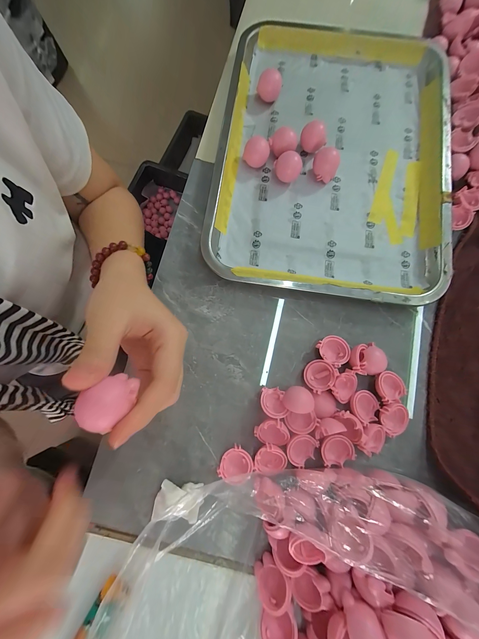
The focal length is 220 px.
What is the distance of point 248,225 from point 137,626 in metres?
0.393

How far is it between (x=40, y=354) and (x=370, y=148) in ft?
1.475

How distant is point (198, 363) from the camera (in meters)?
0.236

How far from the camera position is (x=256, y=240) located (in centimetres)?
25.9

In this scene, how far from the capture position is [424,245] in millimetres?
254

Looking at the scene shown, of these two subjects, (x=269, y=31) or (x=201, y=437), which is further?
(x=269, y=31)

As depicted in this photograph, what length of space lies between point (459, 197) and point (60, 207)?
1.417 ft

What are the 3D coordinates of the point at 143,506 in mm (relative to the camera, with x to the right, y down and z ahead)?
(-91, 177, 212)

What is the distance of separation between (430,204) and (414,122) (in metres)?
0.127

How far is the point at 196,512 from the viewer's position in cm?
20.5

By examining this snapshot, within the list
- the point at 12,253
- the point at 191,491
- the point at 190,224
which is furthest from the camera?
the point at 190,224

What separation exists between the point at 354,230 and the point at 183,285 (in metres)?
0.207

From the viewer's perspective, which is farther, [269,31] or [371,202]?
[269,31]

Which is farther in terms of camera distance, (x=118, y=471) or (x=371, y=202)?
(x=371, y=202)

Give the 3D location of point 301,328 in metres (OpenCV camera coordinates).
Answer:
(0.067, 0.010, 0.245)

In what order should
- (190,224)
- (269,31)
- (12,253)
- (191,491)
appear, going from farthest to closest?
1. (269,31)
2. (190,224)
3. (191,491)
4. (12,253)

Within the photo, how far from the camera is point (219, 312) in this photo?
0.245m

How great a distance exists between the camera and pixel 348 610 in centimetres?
16.4

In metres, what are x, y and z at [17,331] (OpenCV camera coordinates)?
(-0.198, 0.011, 0.200)

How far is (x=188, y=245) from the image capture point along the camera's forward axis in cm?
26.0

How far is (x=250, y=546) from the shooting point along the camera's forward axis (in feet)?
0.679

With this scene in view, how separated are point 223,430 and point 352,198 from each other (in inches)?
11.74

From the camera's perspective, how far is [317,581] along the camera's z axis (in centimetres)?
18.3
